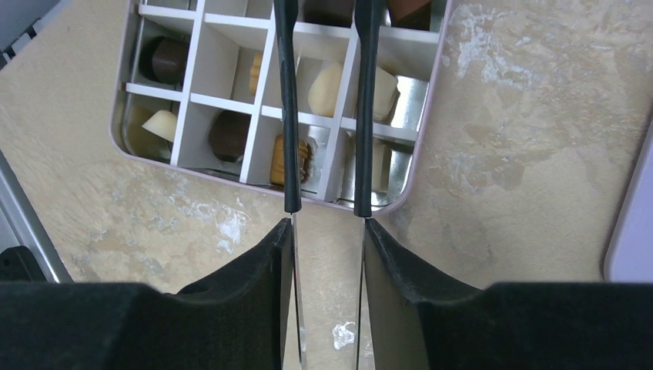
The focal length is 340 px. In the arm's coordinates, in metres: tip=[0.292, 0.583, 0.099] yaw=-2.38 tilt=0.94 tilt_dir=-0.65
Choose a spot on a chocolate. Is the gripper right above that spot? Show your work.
Chocolate: pixel (164, 53)
Spot straight below the gripper: (355, 215)
Offset right in the picture ~ -0.116 m
Offset up in the picture ~ 0.104 m
Picture right, in the arm's axes = (cos(yaw), sin(yaw)) = (cos(-2.38), sin(-2.38)) = (-0.724, -0.690)
Picture up, in the arm's axes = (-sin(yaw), cos(yaw)) = (0.690, -0.724)
Move = offset right * picture right + offset up * picture up = -0.116 * (-0.724, -0.690) + 0.104 * (0.690, -0.724) = (0.156, 0.005) m
New position = tip + move = (0.292, 0.583) + (0.156, 0.005) = (0.448, 0.588) m
Distance to move = sqrt(0.156**2 + 0.005**2) = 0.156 m
Lined up (within 0.02 m)? 0.156 >= 0.02, so no
